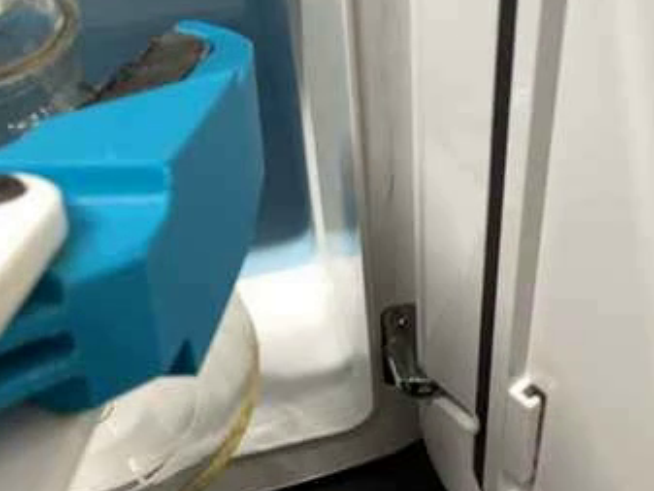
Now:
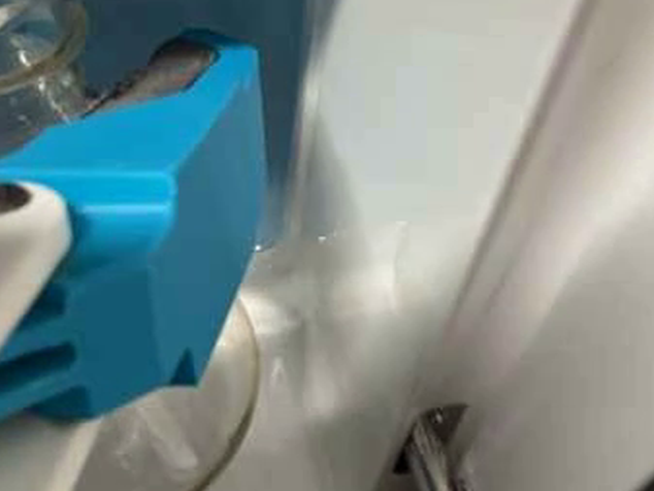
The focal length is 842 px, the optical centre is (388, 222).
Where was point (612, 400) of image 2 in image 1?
[455, 235]
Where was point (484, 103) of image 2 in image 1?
[344, 61]
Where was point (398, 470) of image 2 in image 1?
[388, 379]
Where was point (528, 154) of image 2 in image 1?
[363, 78]
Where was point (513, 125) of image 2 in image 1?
[350, 62]
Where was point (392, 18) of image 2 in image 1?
[319, 45]
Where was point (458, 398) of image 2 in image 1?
[406, 297]
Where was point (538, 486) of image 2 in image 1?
[450, 334]
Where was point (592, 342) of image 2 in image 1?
[436, 199]
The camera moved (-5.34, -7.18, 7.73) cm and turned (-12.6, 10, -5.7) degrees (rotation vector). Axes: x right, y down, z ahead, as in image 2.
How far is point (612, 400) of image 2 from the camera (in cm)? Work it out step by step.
In image 1: (455, 235)
Lens distortion: small
With the camera's turn undone = (455, 235) rotated by (12.6, -10, 5.7) degrees = (315, 46)
Disparity in y = 46 - 400 = -354 px
Pixels from centre = 46 - 222 = -176 px
Depth = (focal length * move down - pixels from centre * move ahead) / disparity = (842 * (-7.18) - (-176) * 7.73) / (-354) = (-6045.56 - (-1360.48)) / (-354) = -4685.08 / (-354) = 13.2 cm
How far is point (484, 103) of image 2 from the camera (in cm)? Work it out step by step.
In image 1: (344, 61)
Lens distortion: small
With the camera's turn undone = (344, 61) rotated by (12.6, -10, 5.7) degrees = (213, -161)
Disparity in x = 213 - 484 = -271 px
Pixels from centre = 213 - 388 = -175 px
Depth = (focal length * move right - pixels from centre * move ahead) / disparity = (842 * (-5.34) - (-175) * 7.73) / (-271) = (-4496.28 - (-1352.75)) / (-271) = -3143.53 / (-271) = 11.6 cm
